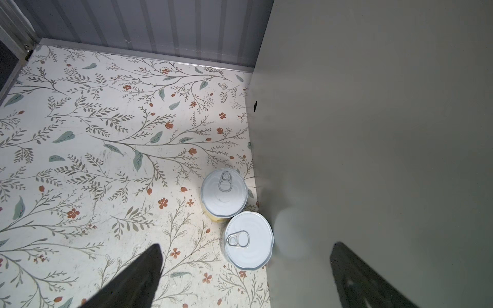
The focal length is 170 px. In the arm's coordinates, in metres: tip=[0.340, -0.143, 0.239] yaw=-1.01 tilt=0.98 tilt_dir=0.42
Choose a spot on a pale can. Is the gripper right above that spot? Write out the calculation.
Pale can: pixel (249, 240)
Going straight down, the gripper lands at: (216, 254)
Error right in the picture ≈ 0.043 m
Error up in the picture ≈ 0.016 m
Picture right, in the arm's axes = (cos(yaw), sin(yaw)) = (cos(-1.01), sin(-1.01)) = (0.532, -0.847)
Picture up, in the arm's axes = (-sin(yaw), cos(yaw)) = (0.847, 0.532)
Move = error right × picture right + error up × picture up = 0.043 × (0.532, -0.847) + 0.016 × (0.847, 0.532) = (0.036, -0.028) m
New position = tip + move = (0.340, -0.143) + (0.036, -0.028) = (0.376, -0.171) m
Distance to move = √(0.036² + (-0.028)²) = 0.046 m
Lined up (within 0.02 m)? 0.046 ≥ 0.02, so no
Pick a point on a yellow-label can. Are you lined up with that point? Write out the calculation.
Yellow-label can: pixel (224, 191)
Going straight down, the gripper lands at: (216, 254)
Error right in the picture ≈ 0.002 m
Error up in the picture ≈ 0.082 m
Picture right, in the arm's axes = (cos(yaw), sin(yaw)) = (cos(-1.01), sin(-1.01)) = (0.532, -0.847)
Picture up, in the arm's axes = (-sin(yaw), cos(yaw)) = (0.847, 0.532)
Move = error right × picture right + error up × picture up = 0.002 × (0.532, -0.847) + 0.082 × (0.847, 0.532) = (0.071, 0.042) m
New position = tip + move = (0.340, -0.143) + (0.071, 0.042) = (0.411, -0.101) m
Distance to move = √(0.071² + 0.042²) = 0.082 m
Lined up (within 0.02 m)? 0.082 ≥ 0.02, so no
